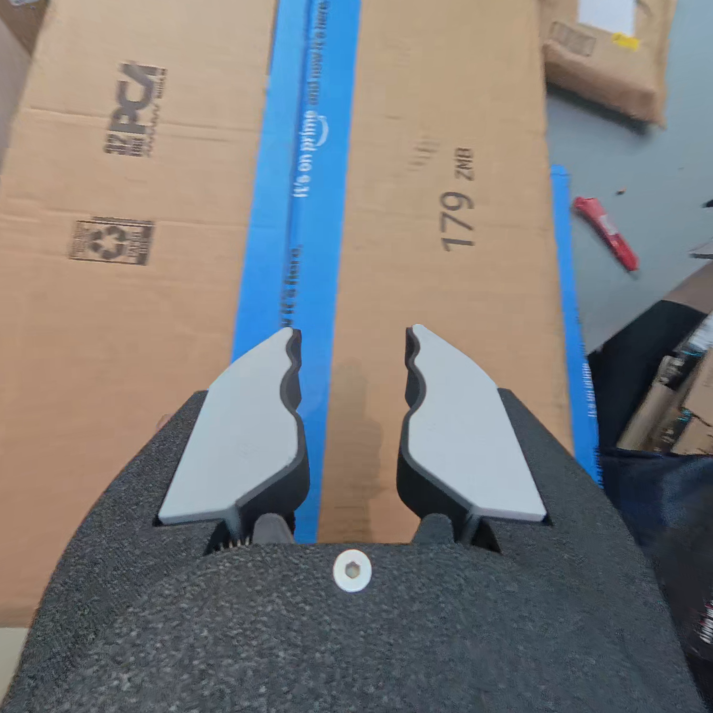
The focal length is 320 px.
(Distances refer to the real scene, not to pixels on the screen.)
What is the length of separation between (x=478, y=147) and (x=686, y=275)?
0.522m

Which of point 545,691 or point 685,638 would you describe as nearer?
point 545,691

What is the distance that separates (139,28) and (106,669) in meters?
0.401

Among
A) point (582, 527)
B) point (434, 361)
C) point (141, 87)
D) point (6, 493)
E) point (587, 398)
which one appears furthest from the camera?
point (587, 398)

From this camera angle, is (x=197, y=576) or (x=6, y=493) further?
(x=6, y=493)

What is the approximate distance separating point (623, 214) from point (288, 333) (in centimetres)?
68.3

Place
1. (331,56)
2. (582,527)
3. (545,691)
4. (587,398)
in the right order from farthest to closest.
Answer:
1. (587,398)
2. (331,56)
3. (582,527)
4. (545,691)

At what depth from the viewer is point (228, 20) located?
10.41 inches

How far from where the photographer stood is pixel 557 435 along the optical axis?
226mm

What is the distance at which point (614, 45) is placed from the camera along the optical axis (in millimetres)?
533

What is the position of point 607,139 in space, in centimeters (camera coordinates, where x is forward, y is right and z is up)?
(57.3, 45.3, 39.0)

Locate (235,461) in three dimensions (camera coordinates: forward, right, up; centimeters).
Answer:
(7.2, -2.7, -2.4)

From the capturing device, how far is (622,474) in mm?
420

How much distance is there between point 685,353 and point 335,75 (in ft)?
2.989

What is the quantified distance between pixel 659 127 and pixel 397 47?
63.0 cm

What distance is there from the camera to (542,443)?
0.249ft

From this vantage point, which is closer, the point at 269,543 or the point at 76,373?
the point at 269,543

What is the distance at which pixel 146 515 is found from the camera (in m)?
0.061

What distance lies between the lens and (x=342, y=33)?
0.272 meters

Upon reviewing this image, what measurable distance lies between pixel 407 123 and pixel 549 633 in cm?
31.9

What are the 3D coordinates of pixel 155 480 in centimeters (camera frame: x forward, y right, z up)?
(6.8, -4.3, -2.6)

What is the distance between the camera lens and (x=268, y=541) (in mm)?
57

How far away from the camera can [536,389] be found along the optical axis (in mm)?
230
